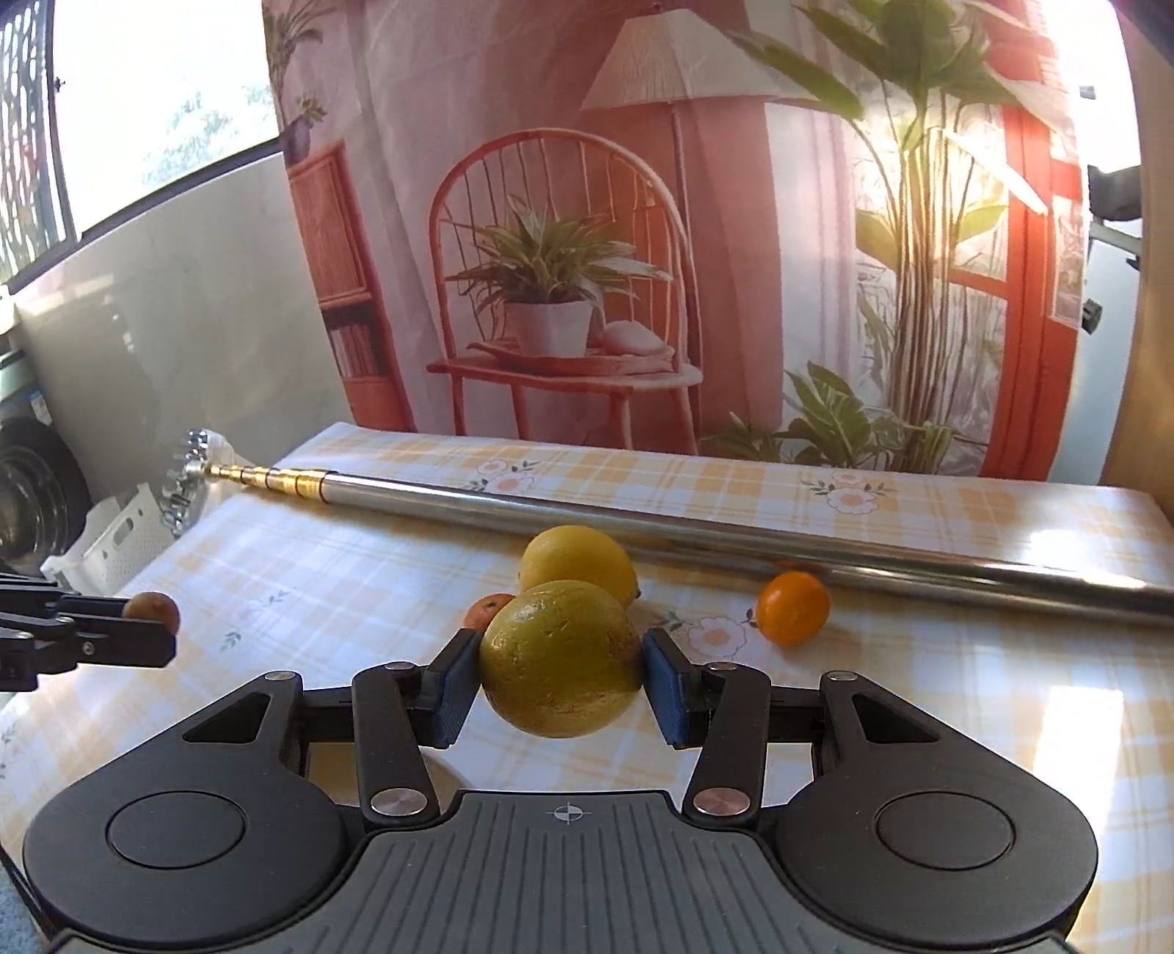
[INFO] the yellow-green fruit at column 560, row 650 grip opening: 3.8 cm
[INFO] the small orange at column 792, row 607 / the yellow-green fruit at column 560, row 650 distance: 17.8 cm
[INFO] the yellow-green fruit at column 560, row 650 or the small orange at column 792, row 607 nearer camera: The yellow-green fruit
